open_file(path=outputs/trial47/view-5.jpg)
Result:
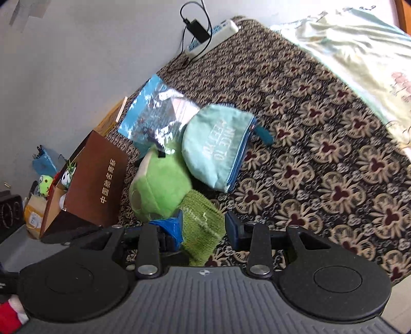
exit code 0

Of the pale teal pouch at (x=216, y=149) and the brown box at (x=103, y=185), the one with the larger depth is the brown box.
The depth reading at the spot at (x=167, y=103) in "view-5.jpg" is 245 mm.
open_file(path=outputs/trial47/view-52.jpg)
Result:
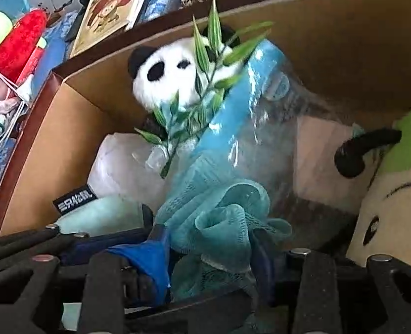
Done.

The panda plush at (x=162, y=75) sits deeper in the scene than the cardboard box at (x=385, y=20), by 50 mm.
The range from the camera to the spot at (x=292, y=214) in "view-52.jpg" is 194 mm.
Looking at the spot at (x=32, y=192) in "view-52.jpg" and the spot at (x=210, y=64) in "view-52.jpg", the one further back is the spot at (x=32, y=192) in "view-52.jpg".
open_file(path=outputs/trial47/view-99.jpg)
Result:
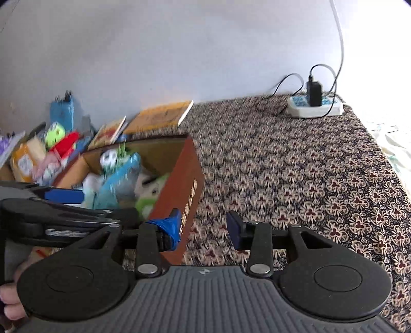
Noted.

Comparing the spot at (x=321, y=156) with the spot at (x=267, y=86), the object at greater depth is the spot at (x=267, y=86).
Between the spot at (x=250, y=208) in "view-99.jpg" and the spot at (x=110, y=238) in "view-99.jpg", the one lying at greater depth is the spot at (x=250, y=208) in "view-99.jpg".
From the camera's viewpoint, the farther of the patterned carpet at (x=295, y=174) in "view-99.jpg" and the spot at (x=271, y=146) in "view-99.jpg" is the spot at (x=271, y=146) in "view-99.jpg".
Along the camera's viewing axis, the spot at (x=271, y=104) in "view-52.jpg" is 203 mm out.
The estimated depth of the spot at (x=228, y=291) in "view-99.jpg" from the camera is 47 mm.
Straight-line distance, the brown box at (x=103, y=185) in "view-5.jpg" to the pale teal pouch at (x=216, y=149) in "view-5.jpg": 247 mm.
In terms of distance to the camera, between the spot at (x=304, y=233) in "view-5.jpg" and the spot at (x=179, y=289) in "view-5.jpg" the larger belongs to the spot at (x=304, y=233) in "view-5.jpg".
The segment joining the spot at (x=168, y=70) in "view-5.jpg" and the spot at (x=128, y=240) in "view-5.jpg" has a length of 653 mm.
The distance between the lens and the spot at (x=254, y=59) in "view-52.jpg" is 204 mm.
